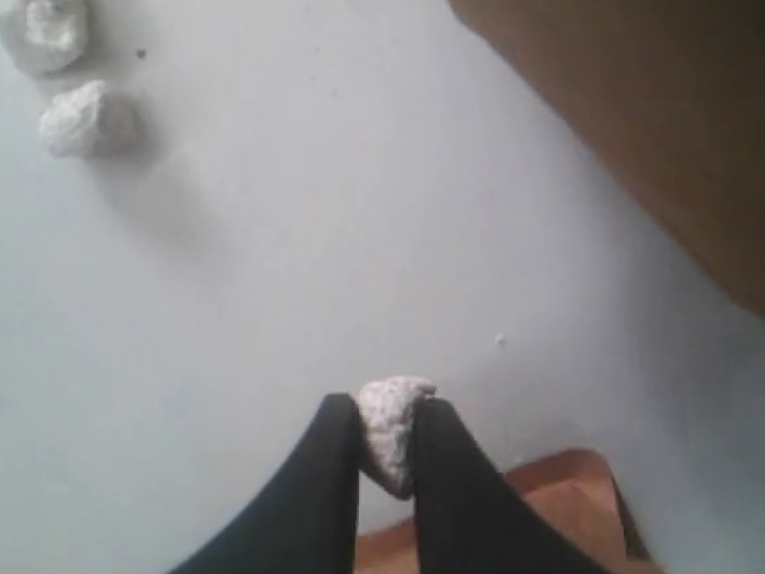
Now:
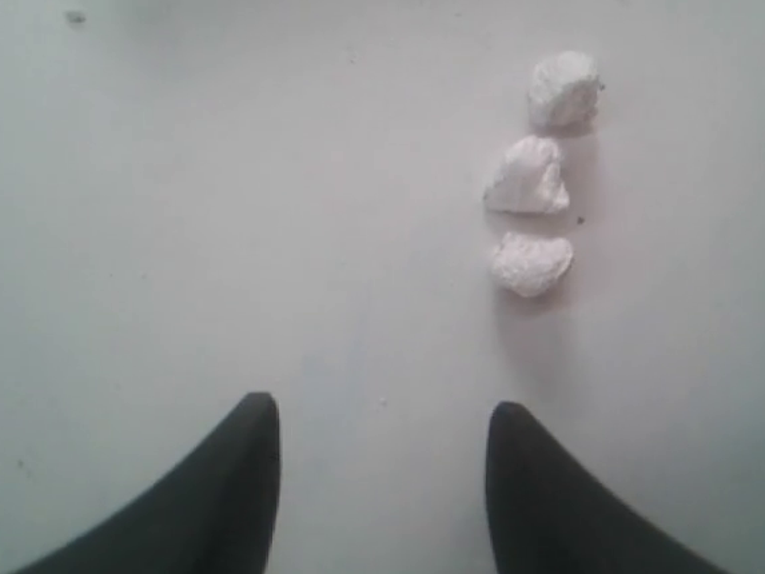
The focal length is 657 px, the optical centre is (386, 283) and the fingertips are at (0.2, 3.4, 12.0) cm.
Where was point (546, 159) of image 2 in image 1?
out of view
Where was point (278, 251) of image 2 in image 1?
out of view
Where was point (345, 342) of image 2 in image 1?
out of view
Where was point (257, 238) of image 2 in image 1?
out of view
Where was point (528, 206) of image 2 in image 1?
[41, 58]
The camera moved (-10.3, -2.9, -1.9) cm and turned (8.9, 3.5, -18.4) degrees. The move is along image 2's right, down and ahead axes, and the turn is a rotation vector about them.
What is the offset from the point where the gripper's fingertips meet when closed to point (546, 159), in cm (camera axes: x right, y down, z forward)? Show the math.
In image 1: out of view, so can't triangulate
Depth by eye ≈ 16.0 cm
Right of the camera = (x - centre x) · depth / focal length = (546 - 386) · 16.0 / 657 = 3.9 cm
Down from the camera = (y - centre y) · depth / focal length = (159 - 283) · 16.0 / 657 = -3.0 cm
Offset = (right, down, depth) - fingertips = (3.9, -3.0, 16.0) - (0.2, 3.4, 12.0) = (3.7, -6.4, 4.0) cm
Would closing now pinch that exact spot? no
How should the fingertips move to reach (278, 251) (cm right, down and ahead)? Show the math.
In image 1: out of view, so can't triangulate
Depth by eye ≈ 17.2 cm
Right of the camera = (x - centre x) · depth / focal length = (278 - 386) · 17.2 / 657 = -2.8 cm
Down from the camera = (y - centre y) · depth / focal length = (251 - 283) · 17.2 / 657 = -0.8 cm
Offset = (right, down, depth) - fingertips = (-2.8, -0.8, 17.2) - (0.2, 3.4, 12.0) = (-3.0, -4.2, 5.2) cm
Would closing now pinch that exact spot? no
